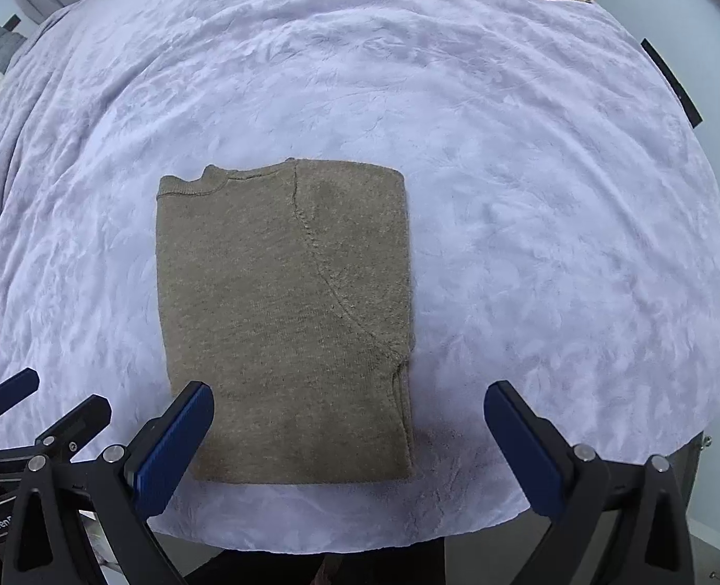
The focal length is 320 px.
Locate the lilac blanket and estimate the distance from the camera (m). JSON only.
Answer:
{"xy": [538, 197], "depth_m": 0.259}

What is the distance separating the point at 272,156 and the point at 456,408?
0.285 m

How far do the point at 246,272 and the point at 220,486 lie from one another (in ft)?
0.632

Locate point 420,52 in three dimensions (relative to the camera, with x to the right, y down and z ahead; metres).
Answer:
(0.073, -0.279, 0.294)

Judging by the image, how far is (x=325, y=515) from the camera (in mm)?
217

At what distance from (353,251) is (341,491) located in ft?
0.615

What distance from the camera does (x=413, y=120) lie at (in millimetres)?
285

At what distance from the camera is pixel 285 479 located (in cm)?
21.4

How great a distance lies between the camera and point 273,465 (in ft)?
0.704

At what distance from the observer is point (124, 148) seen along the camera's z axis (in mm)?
322

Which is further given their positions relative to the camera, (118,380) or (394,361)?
(118,380)

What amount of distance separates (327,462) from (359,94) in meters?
0.344

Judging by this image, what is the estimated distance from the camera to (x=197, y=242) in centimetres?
25.5

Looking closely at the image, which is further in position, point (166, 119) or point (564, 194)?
point (166, 119)

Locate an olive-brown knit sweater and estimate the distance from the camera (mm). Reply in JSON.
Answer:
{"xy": [282, 313], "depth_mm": 233}

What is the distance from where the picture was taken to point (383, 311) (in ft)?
0.734

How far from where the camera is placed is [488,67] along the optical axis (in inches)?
11.22

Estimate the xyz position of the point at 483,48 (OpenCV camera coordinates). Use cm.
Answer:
(15.1, -29.0, 28.2)

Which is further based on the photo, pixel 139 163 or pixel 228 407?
pixel 139 163
